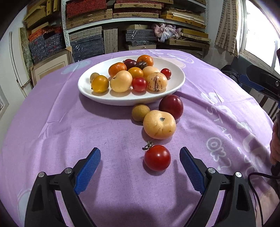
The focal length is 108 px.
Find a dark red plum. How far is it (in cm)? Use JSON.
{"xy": [171, 106], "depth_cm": 15.5}
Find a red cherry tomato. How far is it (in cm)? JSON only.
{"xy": [156, 157], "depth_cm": 10.8}
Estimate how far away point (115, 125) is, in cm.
16.9
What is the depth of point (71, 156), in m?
0.129
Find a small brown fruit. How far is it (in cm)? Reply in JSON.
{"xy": [140, 112], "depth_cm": 15.7}
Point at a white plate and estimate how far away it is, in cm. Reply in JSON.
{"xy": [178, 76], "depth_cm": 23.3}
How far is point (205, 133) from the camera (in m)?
0.154
